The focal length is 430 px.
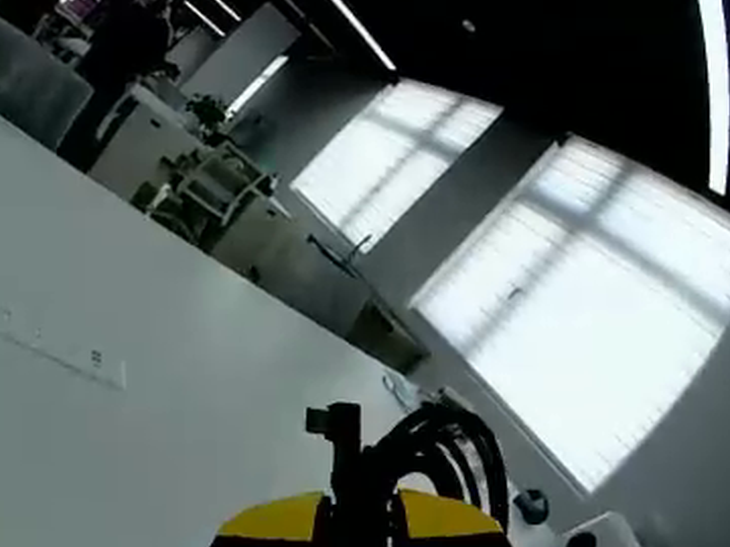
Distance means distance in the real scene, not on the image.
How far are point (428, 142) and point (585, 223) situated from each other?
1720 mm

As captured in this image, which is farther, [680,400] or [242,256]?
[242,256]

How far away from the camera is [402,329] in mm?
2506

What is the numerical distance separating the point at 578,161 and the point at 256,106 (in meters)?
4.777

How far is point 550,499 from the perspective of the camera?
71.14 inches

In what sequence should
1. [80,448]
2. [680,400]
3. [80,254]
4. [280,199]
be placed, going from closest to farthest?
[80,448], [80,254], [680,400], [280,199]

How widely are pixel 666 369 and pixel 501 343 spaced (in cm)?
100.9

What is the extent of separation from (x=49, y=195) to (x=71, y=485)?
55.1cm

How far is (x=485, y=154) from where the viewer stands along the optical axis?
324.7 centimetres

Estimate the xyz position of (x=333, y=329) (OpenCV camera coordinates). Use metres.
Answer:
(-0.120, 0.212, 1.624)

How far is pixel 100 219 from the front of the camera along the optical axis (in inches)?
27.37

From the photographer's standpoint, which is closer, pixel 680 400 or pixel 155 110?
pixel 680 400

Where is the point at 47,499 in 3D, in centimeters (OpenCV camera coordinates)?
(-24.5, 16.8, 22.6)

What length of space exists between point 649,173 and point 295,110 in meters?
4.487

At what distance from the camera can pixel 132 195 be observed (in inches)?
111.98

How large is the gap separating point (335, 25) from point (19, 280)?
541.9cm

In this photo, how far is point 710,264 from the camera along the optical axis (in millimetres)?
1879

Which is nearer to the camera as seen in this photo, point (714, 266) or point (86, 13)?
point (714, 266)

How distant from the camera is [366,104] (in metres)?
4.671

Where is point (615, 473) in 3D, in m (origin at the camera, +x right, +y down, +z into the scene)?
(1.272, 0.979, 1.718)

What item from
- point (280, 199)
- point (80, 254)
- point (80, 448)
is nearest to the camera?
point (80, 448)

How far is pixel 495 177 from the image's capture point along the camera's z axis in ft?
10.123

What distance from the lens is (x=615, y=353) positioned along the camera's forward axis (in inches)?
79.96
